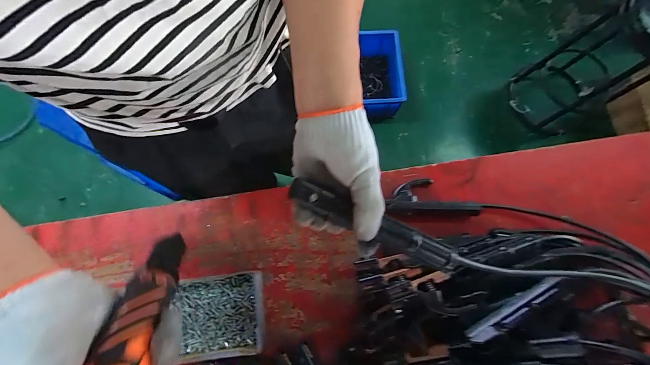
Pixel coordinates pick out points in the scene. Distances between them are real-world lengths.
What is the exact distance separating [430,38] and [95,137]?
153.0cm

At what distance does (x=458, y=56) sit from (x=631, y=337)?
1363 millimetres

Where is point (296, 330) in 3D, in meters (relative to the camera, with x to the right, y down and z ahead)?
(-0.049, 0.251, 0.499)

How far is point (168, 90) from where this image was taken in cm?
30.2

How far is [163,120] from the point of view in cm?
35.2

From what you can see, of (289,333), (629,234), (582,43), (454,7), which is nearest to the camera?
(289,333)

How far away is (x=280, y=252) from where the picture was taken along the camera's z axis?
534mm

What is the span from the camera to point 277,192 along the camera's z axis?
0.56 meters

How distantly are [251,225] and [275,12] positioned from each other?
346 mm

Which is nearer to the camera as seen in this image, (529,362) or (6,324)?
(6,324)

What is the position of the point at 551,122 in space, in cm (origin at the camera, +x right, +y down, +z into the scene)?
(102.8, -27.4, 133.9)

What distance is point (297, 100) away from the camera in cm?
31.0

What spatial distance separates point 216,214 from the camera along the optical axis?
0.54m

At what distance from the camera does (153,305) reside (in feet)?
0.83

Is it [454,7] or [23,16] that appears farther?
[454,7]

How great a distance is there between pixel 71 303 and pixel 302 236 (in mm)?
355

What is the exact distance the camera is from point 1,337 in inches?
7.35

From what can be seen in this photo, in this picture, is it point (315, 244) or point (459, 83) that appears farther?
point (459, 83)

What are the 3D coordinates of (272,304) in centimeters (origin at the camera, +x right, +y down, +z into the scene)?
(-9.0, 21.0, 50.7)

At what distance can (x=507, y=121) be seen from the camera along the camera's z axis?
1.33 meters

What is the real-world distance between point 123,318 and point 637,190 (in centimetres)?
84.9

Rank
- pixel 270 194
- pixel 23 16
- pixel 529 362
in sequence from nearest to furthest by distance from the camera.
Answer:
pixel 23 16
pixel 529 362
pixel 270 194

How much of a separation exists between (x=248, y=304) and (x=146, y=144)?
0.30m
